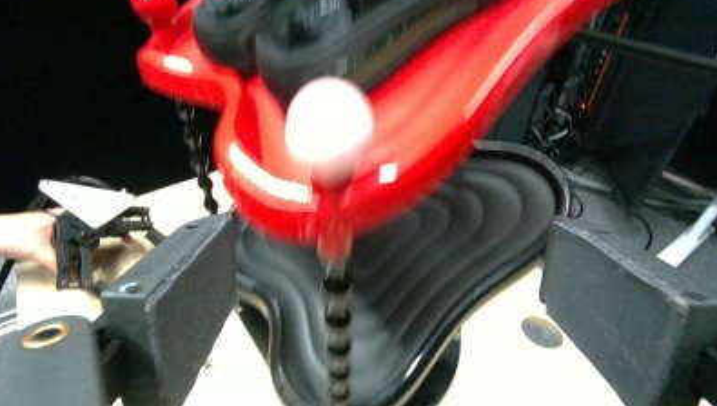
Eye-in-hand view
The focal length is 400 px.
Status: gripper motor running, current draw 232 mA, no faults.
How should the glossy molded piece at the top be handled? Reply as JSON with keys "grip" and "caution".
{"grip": "hold it firmly by a solid edge", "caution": "move slowly and avoid knocking the posts beneath it"}
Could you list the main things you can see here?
Red molded piece, white ball, beaded posts, black contoured tray, gripper jaws, a hand, cables
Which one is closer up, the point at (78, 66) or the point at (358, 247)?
It looks like the point at (358, 247) is nearer.
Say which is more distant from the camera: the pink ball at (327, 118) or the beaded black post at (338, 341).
It would be the beaded black post.
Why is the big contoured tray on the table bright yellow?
It isn't yellow; it's black.
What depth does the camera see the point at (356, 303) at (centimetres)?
Roughly 34.9 centimetres.
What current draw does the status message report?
232 mA
